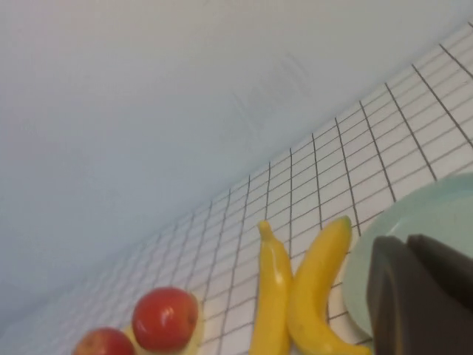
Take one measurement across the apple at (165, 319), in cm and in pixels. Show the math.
Real size ≈ 7.4 cm
Edges: (133, 313), (195, 326)
Size in the image = √((195 - 133)² + (326 - 313)²) = 63 px
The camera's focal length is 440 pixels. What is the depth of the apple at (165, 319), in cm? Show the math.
Depth = focal length × real size / size in the image = 440 × 7.4 / 63 = 51.7 cm
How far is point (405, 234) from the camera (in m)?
0.444
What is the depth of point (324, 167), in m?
0.633
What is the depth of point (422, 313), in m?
0.082
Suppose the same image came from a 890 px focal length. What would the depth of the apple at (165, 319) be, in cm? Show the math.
Depth = focal length × real size / size in the image = 890 × 7.4 / 63 = 104.5 cm
